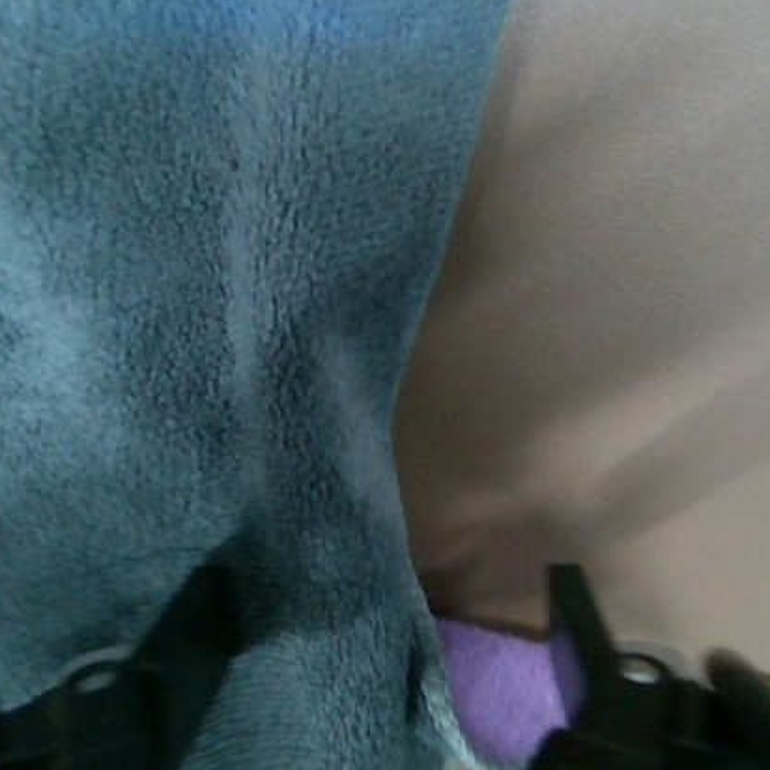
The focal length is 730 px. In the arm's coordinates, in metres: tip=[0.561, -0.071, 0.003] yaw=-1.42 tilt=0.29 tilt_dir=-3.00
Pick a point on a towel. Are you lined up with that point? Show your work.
Towel: at (199, 88)
Spot straight below the gripper: (386, 587)
Offset right in the picture ≈ -0.027 m
Offset up in the picture ≈ 0.108 m
Picture right, in the arm's axes = (cos(yaw), sin(yaw)) = (cos(-1.42), sin(-1.42)) = (0.150, -0.989)
Picture up, in the arm's axes = (-sin(yaw), cos(yaw)) = (0.989, 0.150)
Move = offset right × picture right + offset up × picture up = -0.027 × (0.150, -0.989) + 0.108 × (0.989, 0.150) = (0.103, 0.043) m
New position = tip + move = (0.561, -0.071) + (0.103, 0.043) = (0.664, -0.028) m
Distance to move = √(0.103² + 0.043²) = 0.112 m
Lined up (within 0.02 m)? 0.112 ≥ 0.02, so no
